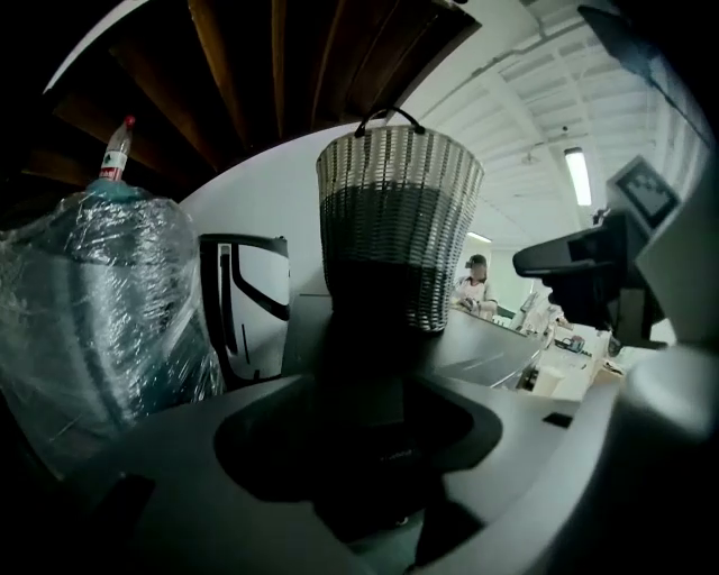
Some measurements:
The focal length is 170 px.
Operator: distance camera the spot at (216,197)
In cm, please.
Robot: 105.8
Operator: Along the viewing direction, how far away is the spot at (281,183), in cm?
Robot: 121.8
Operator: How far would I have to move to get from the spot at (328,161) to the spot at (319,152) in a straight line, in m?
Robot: 1.313
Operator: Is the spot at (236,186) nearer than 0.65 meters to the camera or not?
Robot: no
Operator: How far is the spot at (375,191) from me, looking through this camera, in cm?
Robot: 29.6
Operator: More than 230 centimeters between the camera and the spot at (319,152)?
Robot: no
